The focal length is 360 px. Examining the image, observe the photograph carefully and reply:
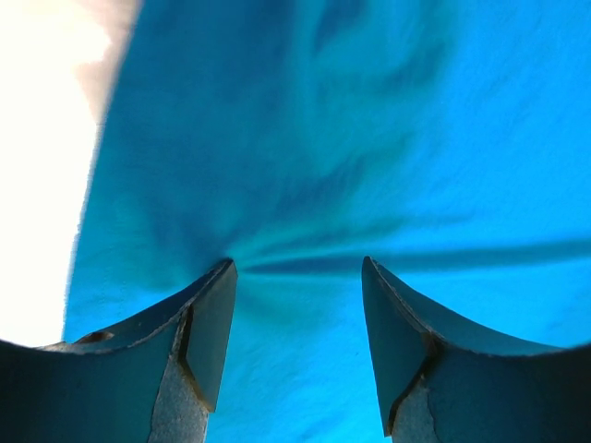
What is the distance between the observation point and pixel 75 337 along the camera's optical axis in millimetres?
146

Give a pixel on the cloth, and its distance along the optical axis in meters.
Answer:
[369,138], 0.142 meters

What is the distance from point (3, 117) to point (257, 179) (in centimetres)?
7.8

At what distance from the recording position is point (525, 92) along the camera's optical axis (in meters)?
0.156

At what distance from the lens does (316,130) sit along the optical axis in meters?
0.133

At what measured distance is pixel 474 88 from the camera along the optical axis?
0.477 feet

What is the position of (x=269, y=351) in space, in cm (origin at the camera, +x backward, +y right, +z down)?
(-18.8, -1.6, 6.7)

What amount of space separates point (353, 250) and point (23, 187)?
0.421 feet

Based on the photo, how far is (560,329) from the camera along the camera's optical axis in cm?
29.1

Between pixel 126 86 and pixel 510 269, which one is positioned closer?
pixel 126 86

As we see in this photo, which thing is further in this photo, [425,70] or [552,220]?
[552,220]

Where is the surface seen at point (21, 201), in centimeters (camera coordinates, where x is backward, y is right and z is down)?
(-11.5, -9.0, -0.7)

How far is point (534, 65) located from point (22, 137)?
19.0 centimetres

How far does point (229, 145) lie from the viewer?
0.125 meters

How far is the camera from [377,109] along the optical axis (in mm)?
136

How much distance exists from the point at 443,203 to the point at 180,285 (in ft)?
0.413

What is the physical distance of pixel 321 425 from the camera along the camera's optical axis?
24.6 centimetres
